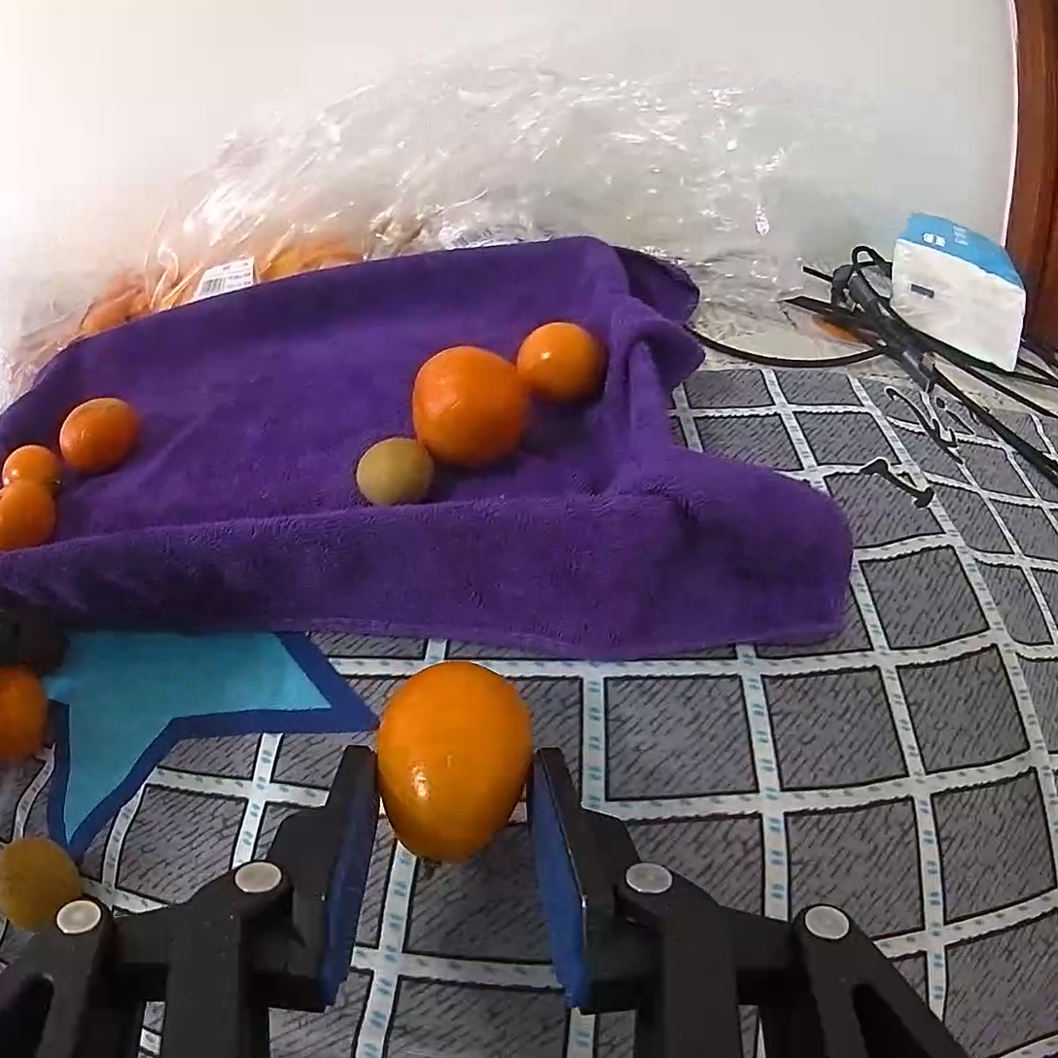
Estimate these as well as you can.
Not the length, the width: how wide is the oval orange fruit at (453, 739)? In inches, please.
1.2
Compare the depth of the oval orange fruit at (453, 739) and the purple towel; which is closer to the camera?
oval orange fruit
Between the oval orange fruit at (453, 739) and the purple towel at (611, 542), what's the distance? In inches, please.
2.4
